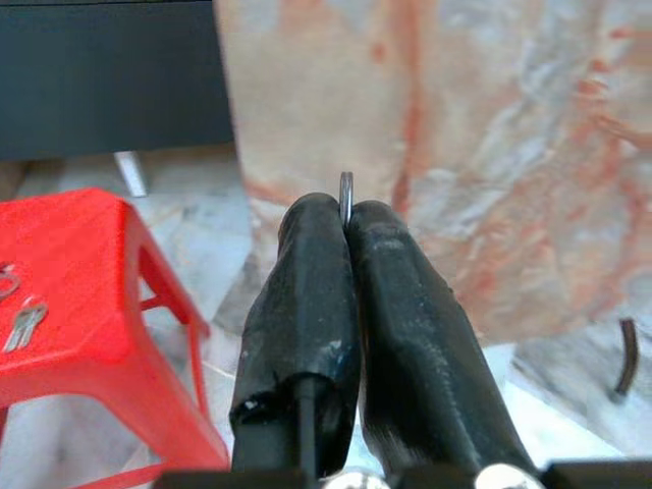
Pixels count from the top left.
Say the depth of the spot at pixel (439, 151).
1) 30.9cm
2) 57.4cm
1

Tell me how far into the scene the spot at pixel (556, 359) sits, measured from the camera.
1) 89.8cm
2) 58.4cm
1

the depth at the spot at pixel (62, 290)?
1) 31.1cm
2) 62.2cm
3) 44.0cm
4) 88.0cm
3

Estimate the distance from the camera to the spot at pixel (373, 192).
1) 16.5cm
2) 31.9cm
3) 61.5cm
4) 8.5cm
2

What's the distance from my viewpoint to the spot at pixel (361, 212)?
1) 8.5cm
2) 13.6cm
1

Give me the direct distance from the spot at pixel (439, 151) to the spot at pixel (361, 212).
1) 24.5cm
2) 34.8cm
1

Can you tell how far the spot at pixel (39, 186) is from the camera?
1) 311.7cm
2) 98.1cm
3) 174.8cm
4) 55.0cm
2

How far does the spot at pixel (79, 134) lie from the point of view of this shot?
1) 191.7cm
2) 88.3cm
2

